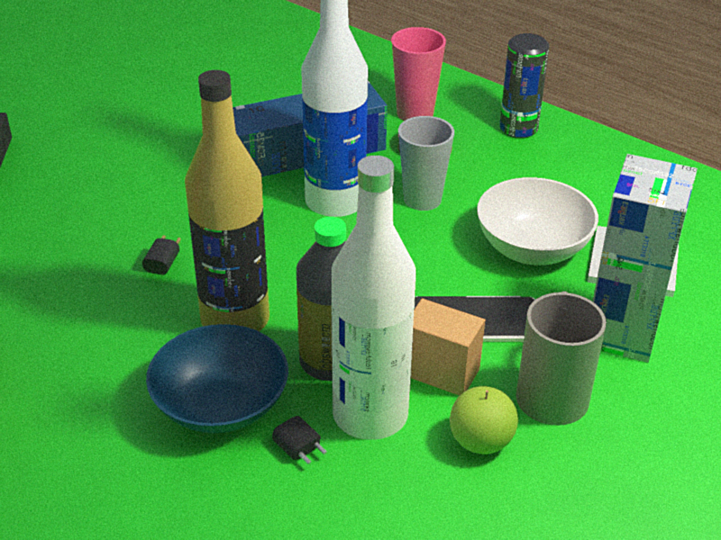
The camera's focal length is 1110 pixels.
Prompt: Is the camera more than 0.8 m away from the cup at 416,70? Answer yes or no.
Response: yes

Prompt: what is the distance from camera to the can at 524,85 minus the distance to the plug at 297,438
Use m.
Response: 0.38 m

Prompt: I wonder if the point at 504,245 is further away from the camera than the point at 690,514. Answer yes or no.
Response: yes

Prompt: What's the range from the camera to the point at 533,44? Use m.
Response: 1.43 m

